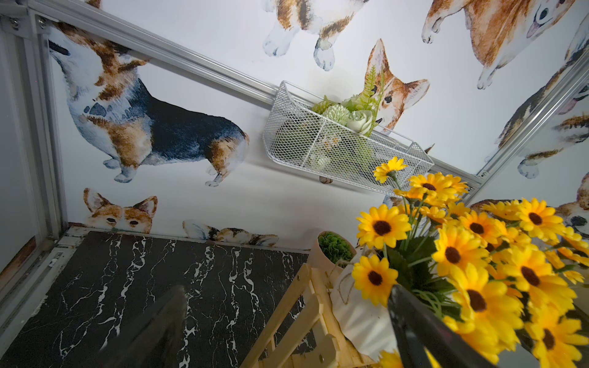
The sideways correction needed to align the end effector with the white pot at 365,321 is 7.5 centimetres right.
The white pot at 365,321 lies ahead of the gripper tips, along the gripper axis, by 5.8 centimetres.
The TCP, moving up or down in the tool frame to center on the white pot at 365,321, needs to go 11.7 centimetres down.
